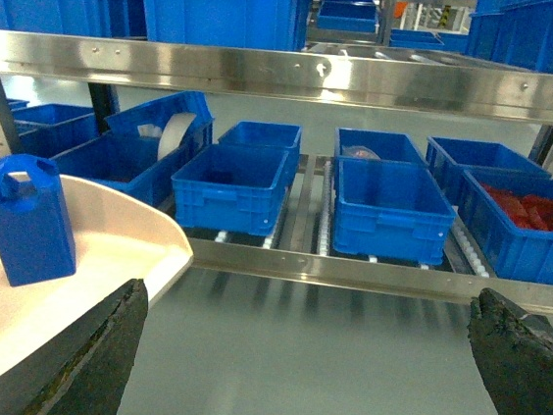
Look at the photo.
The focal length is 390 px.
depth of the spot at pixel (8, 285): 29.6 cm
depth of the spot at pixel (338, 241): 117.7 cm
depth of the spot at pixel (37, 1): 87.2 cm
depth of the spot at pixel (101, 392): 8.1 cm
